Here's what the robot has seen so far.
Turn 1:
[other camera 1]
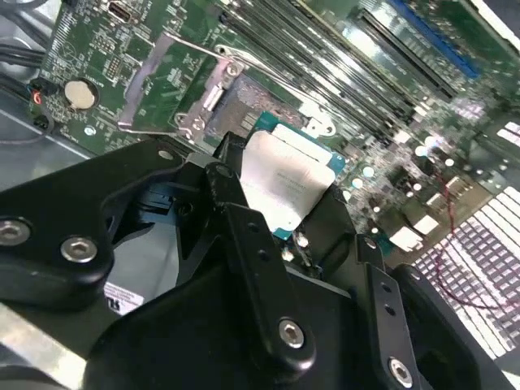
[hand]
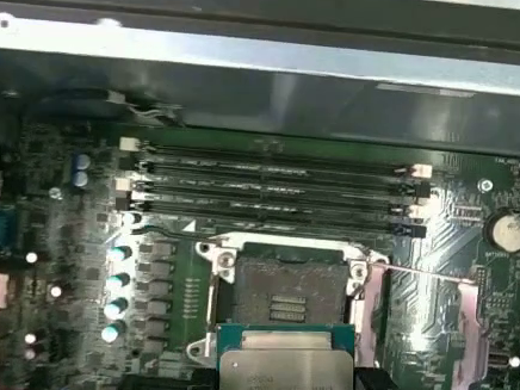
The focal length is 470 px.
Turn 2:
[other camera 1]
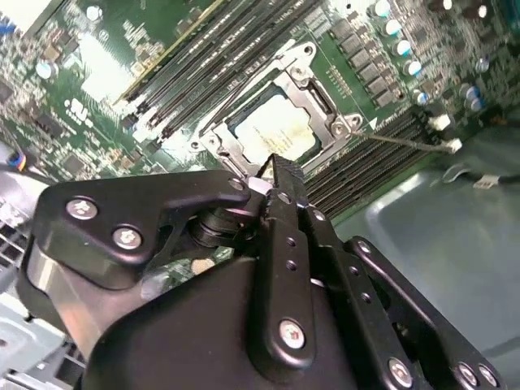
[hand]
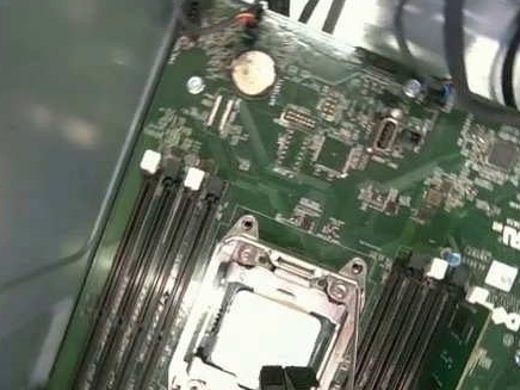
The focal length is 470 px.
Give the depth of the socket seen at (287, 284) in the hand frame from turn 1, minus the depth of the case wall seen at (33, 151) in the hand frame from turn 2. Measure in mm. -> 114
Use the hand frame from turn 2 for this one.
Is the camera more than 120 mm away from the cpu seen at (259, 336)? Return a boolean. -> True
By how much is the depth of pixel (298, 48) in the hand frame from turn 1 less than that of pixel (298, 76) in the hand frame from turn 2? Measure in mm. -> 120
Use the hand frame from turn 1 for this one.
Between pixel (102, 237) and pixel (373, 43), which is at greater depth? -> pixel (102, 237)
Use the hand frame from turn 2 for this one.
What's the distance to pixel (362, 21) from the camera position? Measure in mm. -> 237
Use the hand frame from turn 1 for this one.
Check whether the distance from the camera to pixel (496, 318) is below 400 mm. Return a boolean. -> True
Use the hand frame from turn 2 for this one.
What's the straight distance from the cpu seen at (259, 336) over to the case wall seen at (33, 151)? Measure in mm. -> 134
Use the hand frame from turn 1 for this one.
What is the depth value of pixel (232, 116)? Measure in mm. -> 230
